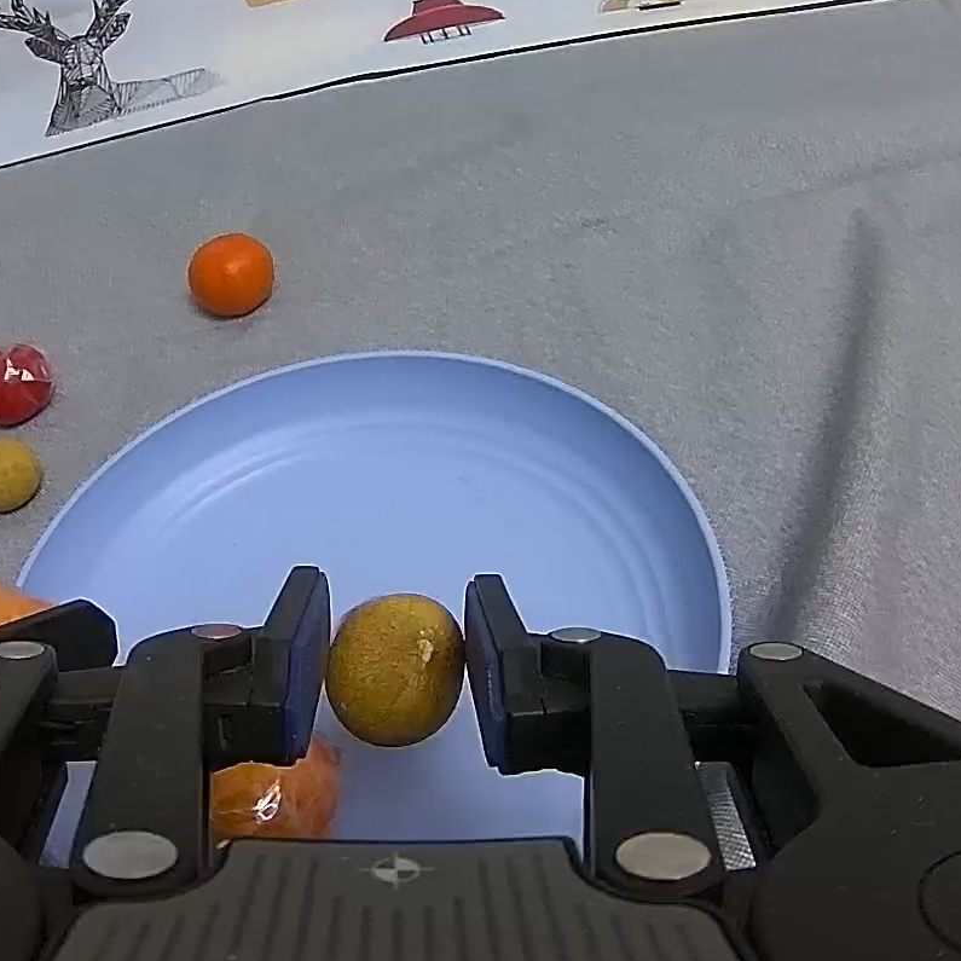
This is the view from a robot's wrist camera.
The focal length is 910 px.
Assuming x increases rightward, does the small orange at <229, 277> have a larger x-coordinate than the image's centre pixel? no
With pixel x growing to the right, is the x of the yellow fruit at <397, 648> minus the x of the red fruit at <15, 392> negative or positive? positive
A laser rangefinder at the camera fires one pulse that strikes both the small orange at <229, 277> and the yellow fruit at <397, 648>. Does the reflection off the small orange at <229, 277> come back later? yes
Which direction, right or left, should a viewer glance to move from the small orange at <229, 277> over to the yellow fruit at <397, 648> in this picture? right
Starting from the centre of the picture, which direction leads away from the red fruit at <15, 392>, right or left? right
